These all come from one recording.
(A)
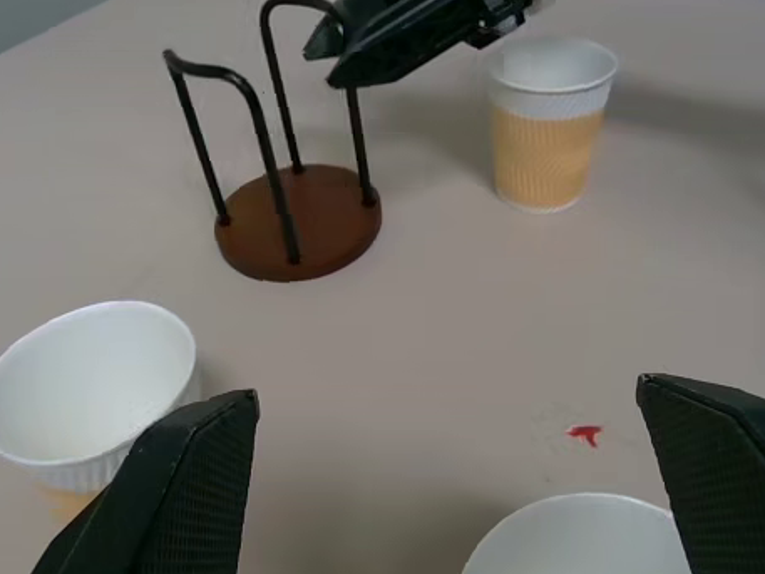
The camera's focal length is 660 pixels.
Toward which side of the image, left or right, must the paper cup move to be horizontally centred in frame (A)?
left

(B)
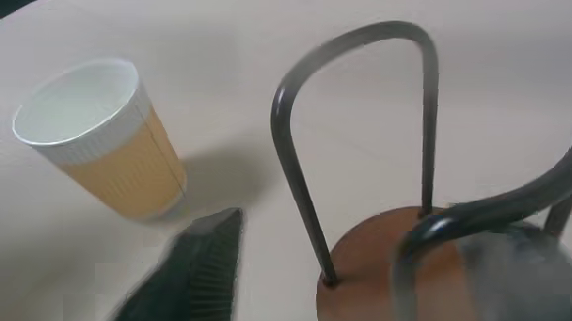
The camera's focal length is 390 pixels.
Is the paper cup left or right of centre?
left

